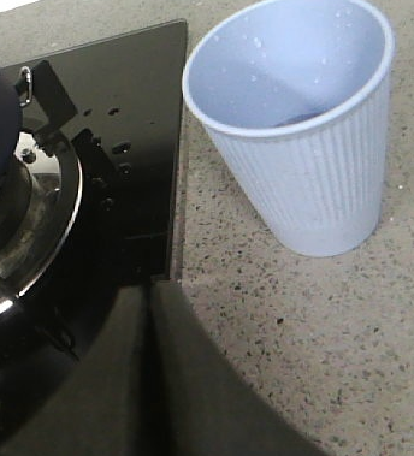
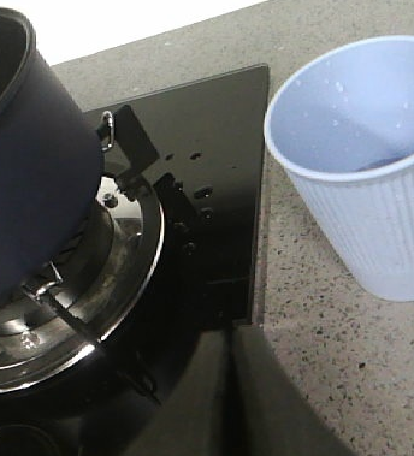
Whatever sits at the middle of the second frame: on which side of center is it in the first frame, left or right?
left
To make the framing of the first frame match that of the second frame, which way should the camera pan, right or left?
left
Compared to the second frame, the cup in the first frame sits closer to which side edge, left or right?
left
